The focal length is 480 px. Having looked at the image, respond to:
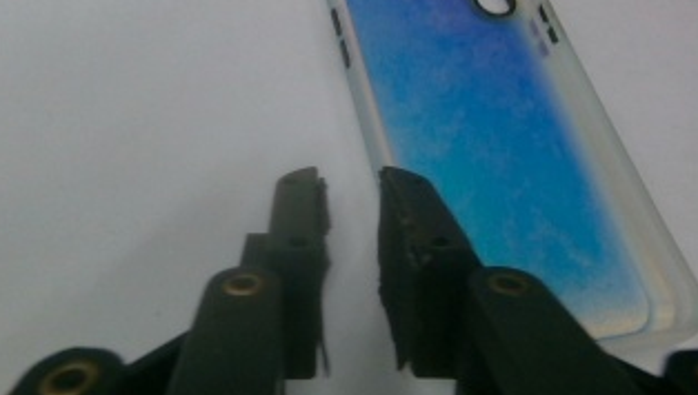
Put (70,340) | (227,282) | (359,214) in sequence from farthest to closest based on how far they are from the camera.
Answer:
(359,214), (70,340), (227,282)

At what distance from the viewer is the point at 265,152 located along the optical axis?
133 millimetres

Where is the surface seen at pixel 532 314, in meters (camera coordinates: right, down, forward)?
(0.024, 0.015, 0.066)

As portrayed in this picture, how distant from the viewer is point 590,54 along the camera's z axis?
0.171 meters

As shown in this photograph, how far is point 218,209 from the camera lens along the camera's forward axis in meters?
0.123

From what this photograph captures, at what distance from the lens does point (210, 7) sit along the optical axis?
0.495 ft

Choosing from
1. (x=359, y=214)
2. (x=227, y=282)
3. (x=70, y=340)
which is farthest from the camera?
(x=359, y=214)

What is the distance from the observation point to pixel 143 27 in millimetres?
143

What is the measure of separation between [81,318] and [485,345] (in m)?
0.090

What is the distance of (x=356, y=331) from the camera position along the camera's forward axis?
4.62 inches

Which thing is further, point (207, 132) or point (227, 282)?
point (207, 132)

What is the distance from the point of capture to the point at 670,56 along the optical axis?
0.177 m

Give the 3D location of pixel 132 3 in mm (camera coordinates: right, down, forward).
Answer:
(-69, -62, 146)

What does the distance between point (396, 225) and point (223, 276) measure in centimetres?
3.2

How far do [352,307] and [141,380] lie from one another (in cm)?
6.5

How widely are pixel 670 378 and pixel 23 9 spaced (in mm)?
177

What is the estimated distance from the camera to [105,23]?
14.1cm

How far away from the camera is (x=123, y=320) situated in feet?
0.354

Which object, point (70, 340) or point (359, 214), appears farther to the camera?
point (359, 214)

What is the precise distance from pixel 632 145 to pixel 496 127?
0.043 meters

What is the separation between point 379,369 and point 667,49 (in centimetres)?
15.4

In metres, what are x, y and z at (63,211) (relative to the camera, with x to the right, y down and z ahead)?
(-0.072, 0.004, 0.115)

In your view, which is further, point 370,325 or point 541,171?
point 541,171
